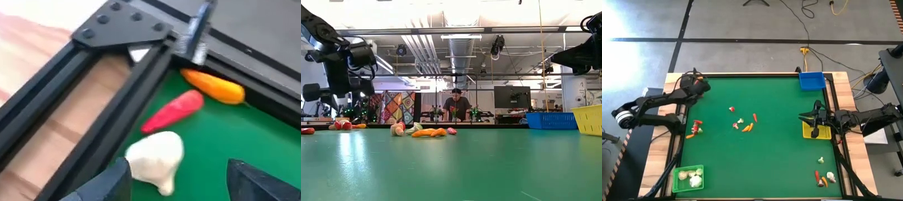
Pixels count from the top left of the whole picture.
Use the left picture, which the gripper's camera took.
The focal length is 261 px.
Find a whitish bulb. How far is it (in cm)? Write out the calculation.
Location: (156, 159)
Edge pixels: (125, 151), (178, 166)
Apparent span = sqrt((178 - 125)**2 + (166 - 151)**2) = 55 px
True span ~ 3.5 cm
Distance from the camera = focal length * true span / apparent span = 261 * 3.5 / 55 = 16.6 cm
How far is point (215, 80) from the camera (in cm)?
20.6
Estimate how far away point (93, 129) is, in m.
0.168
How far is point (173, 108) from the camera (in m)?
0.194
